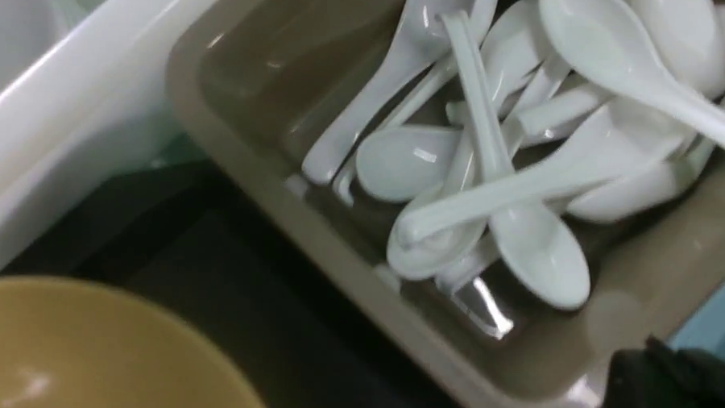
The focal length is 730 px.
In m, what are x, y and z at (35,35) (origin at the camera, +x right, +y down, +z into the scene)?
(-0.144, -0.074, 0.333)

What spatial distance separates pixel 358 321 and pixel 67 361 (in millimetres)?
137

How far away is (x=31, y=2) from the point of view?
0.333 meters

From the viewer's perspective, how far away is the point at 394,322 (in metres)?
0.272

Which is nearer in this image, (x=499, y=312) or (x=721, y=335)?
(x=721, y=335)

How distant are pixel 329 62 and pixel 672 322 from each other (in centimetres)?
21.2

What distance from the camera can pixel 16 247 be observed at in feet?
1.132

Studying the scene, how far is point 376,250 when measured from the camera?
36.1 cm

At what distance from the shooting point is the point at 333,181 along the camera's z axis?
380mm

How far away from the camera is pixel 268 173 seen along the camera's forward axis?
28.7 cm

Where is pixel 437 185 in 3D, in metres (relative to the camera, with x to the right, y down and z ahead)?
(0.038, -0.009, 0.364)

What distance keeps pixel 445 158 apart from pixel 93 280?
18.5 cm

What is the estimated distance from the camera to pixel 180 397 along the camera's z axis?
1.065 feet

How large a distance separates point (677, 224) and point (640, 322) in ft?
0.235

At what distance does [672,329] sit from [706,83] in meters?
0.128

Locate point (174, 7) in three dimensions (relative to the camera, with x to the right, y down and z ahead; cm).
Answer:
(-7.2, -7.5, 28.5)

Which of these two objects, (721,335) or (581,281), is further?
(581,281)

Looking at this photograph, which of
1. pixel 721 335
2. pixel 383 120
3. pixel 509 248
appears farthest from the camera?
pixel 383 120

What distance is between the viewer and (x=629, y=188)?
13.42 inches

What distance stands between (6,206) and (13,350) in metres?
0.079

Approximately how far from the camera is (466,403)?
0.265m

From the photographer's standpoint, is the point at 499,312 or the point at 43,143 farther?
the point at 499,312

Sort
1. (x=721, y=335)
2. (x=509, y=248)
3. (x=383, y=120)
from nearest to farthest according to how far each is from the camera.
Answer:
(x=721, y=335)
(x=509, y=248)
(x=383, y=120)
